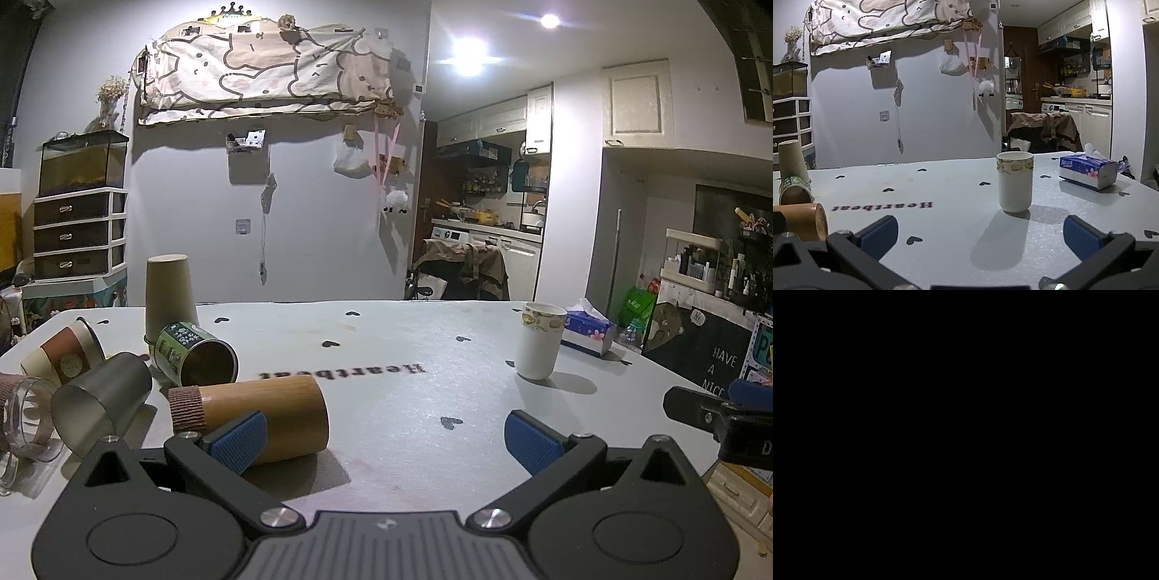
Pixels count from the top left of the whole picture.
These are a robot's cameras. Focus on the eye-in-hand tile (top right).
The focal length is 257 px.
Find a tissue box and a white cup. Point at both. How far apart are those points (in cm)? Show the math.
Tissue box: at (1087, 171), depth ≈ 53.8 cm
White cup: at (1015, 182), depth ≈ 43.5 cm
Difference in the image plane ≈ 17.7 cm
Depth difference = 53.8 − 43.5 = 10.3 cm
Total distance = √(difference in the image plane² + depth difference²) = √(17.7² + 10.3²) = 20.5 cm
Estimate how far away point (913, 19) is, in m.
1.243
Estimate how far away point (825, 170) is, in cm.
76.3
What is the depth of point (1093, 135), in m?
2.327
